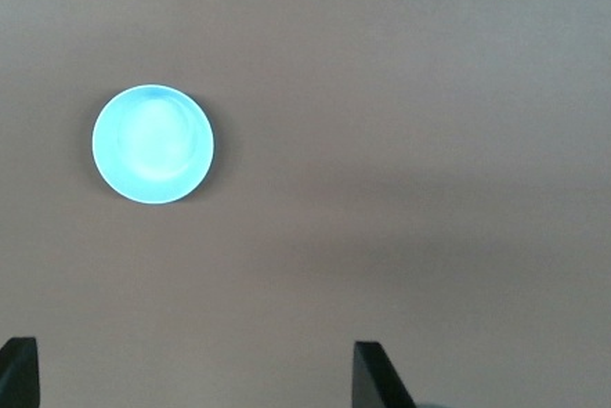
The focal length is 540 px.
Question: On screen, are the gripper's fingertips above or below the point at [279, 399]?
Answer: above

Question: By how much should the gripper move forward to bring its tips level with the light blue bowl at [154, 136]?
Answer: 16.4 in

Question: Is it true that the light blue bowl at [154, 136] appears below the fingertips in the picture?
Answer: no

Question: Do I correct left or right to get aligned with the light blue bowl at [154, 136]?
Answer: left

